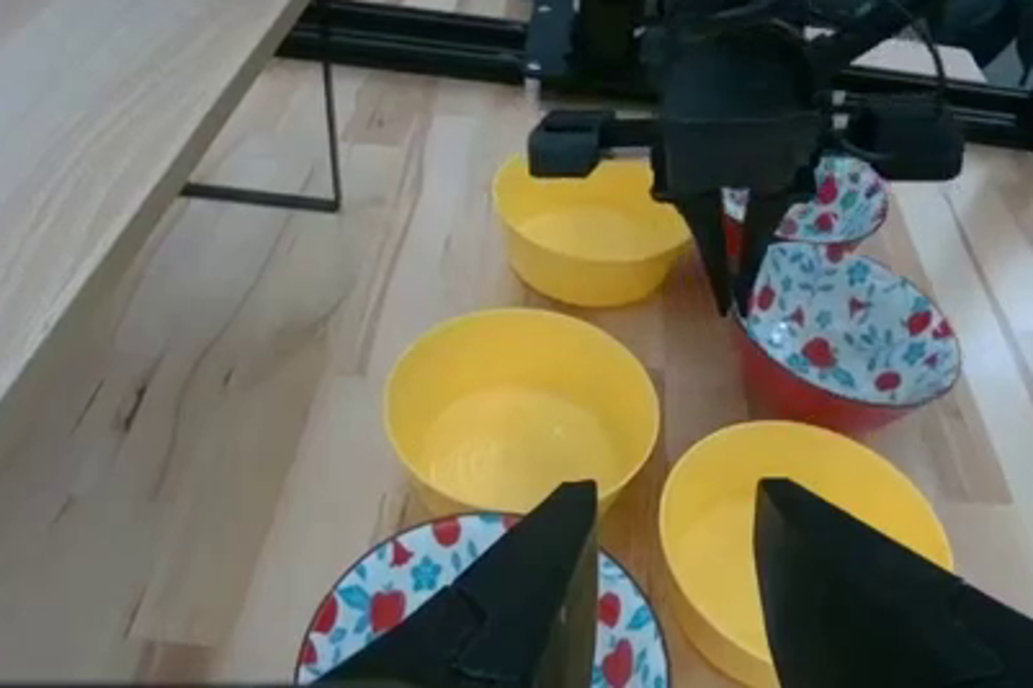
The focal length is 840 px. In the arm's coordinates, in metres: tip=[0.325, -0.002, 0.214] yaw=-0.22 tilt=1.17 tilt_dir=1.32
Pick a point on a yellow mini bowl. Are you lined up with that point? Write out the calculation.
Yellow mini bowl: pixel (519, 395)
Spot straight below the gripper: below the image
Error right in the image ≈ -0.041 m
Error up in the image ≈ 0.235 m
Image right, in the arm's axes = (cos(yaw), sin(yaw)) = (cos(-0.22), sin(-0.22)) = (0.976, -0.218)
Image up, in the arm's axes = (-sin(yaw), cos(yaw)) = (0.218, 0.976)
Move = error right · image right + error up · image up = -0.041 · (0.976, -0.218) + 0.235 · (0.218, 0.976) = (0.011, 0.238) m
Target = tip + move = (0.325, -0.002) + (0.011, 0.238) = (0.336, 0.236) m
Distance to move = √(0.011² + 0.238²) = 0.238 m
Lined up (within 0.02 m)? 0.238 ≥ 0.02, so no
